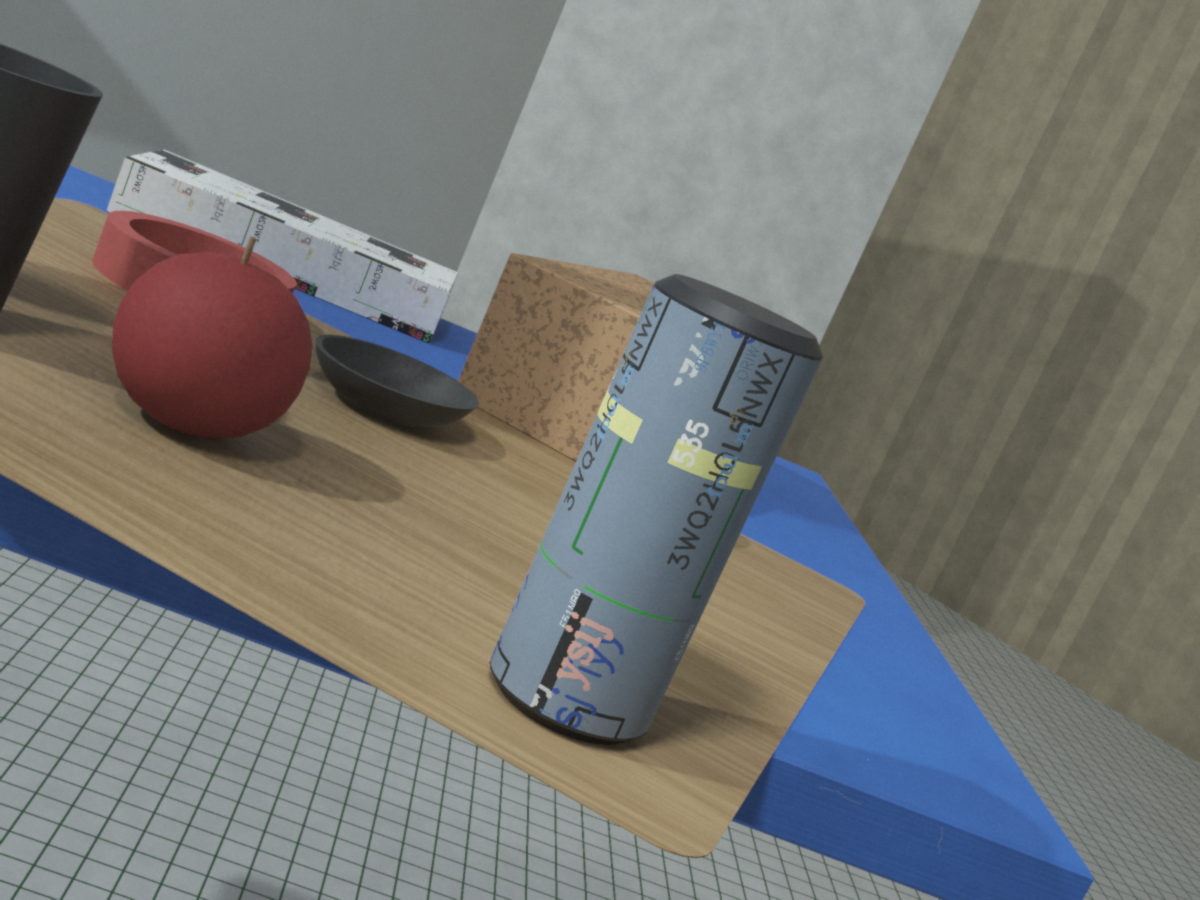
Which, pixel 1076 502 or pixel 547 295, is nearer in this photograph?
pixel 547 295

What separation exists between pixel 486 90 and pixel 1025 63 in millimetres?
1537

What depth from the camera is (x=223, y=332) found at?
50.4 cm

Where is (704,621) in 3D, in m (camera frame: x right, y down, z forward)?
(0.042, 0.069, 0.583)

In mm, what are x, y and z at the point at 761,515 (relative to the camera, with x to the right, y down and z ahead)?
(89, 36, 805)

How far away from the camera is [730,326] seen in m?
0.39

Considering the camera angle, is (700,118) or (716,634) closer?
(716,634)

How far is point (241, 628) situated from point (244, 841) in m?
1.27

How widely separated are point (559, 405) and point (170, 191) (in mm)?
277

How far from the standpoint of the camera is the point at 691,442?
1.316 ft

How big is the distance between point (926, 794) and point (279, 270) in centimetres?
43.7

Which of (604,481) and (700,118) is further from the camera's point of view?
(700,118)

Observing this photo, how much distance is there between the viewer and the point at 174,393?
0.51 m

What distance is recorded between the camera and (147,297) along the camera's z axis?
1.670 ft

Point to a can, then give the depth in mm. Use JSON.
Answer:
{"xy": [652, 510], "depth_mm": 406}

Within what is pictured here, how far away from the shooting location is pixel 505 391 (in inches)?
29.74

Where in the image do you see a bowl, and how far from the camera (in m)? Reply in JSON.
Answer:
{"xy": [395, 377], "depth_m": 0.710}

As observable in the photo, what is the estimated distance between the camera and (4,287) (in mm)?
543

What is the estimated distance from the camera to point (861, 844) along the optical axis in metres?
0.49
